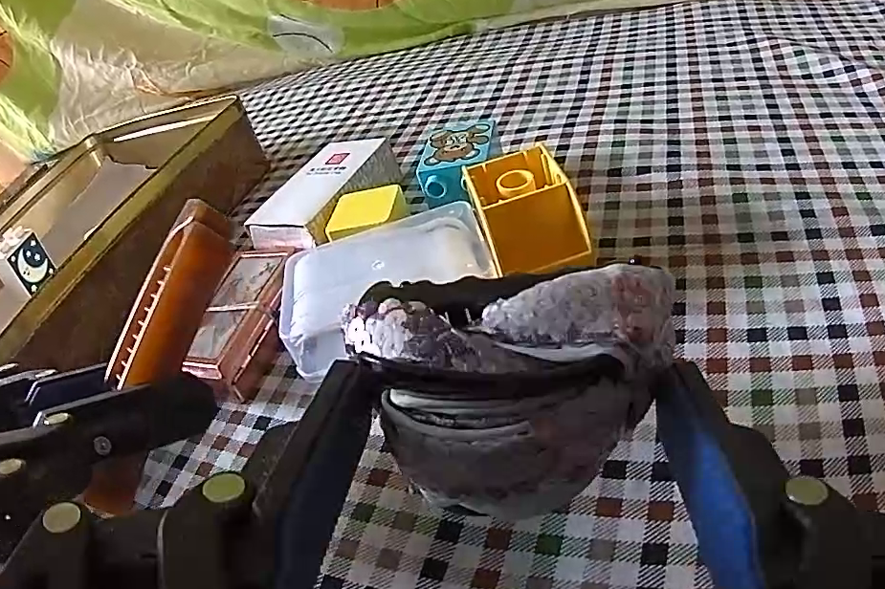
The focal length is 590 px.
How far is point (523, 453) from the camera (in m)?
0.097
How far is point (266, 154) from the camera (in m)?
0.385
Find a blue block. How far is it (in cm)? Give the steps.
Location: (458, 145)
Edge pixels: (415, 173), (494, 152)
Span in pixels = sqrt((494 - 415)**2 + (173 - 152)**2) = 82 px
True span ~ 3.5 cm
Distance from the camera = focal length * true span / span in pixels = 590 * 3.5 / 82 = 25.2 cm
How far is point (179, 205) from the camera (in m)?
0.288
